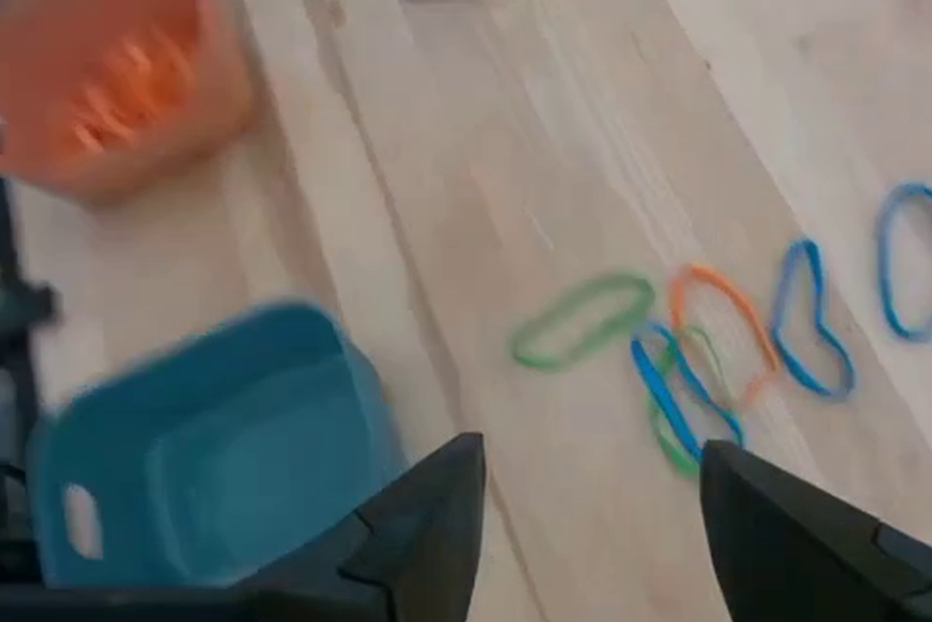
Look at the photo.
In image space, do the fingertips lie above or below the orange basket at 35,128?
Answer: below
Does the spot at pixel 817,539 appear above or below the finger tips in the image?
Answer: below
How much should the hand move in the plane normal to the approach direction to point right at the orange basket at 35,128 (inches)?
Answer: left 12.7 in, up 2.0 in
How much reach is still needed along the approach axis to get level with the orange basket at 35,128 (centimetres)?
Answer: 31.0 cm
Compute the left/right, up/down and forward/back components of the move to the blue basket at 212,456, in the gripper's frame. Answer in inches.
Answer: left 7.2 in, down 4.4 in, forward 7.6 in
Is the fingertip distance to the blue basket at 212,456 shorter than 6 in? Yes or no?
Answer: no
